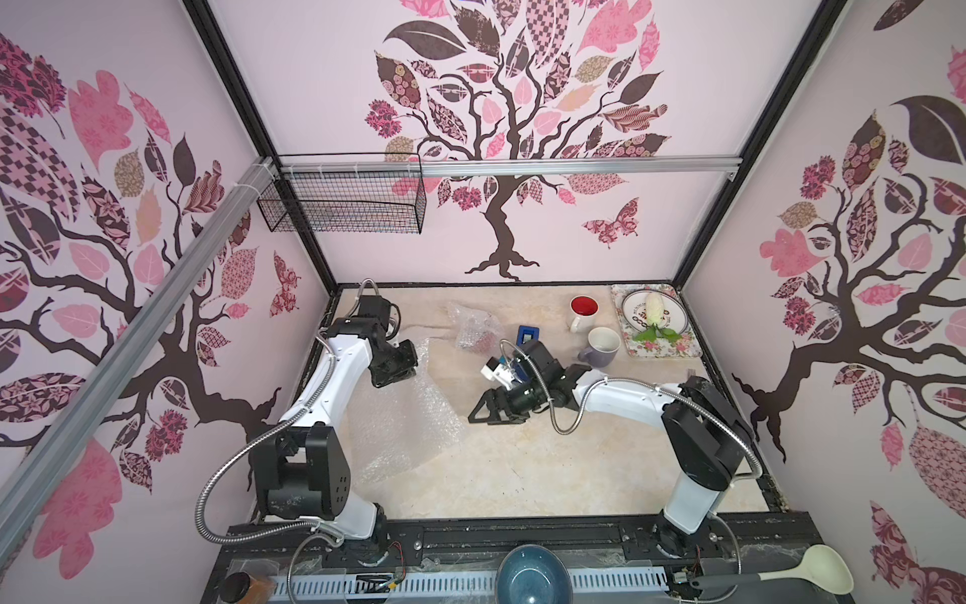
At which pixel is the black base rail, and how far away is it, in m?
(700, 556), 0.727 m
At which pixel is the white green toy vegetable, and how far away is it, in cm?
(654, 304), 112.7 cm
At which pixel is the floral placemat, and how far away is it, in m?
(688, 345), 1.071 m
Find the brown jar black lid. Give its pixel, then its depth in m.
(244, 589), 0.627 m
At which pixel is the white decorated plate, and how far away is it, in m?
(675, 316), 1.129 m
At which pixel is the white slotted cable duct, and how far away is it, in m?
(291, 589), 0.703 m
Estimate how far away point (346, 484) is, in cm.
49.2
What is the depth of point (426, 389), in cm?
81.4
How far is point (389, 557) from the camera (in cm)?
72.9
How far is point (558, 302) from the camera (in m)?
1.191
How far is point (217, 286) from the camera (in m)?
0.743
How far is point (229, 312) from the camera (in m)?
0.788
